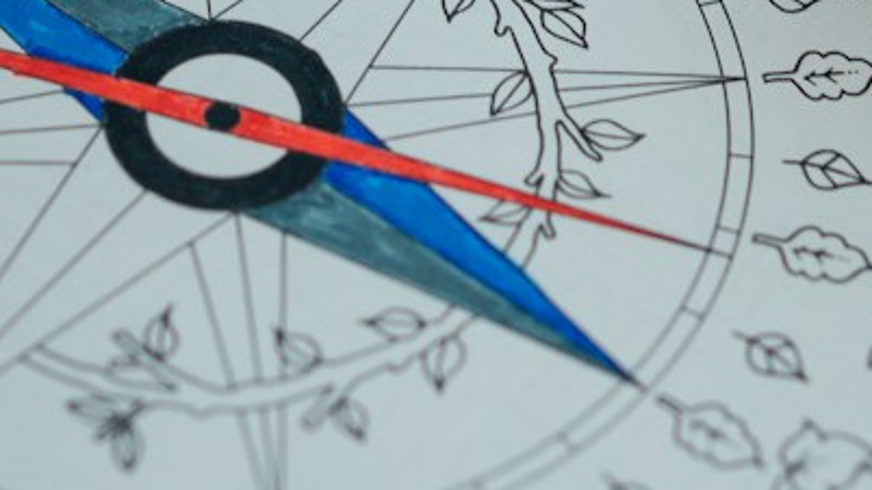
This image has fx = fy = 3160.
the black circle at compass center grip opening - 2.0 centimeters
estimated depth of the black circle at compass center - 26.4 centimeters
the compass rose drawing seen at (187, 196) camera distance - 25.9 centimeters
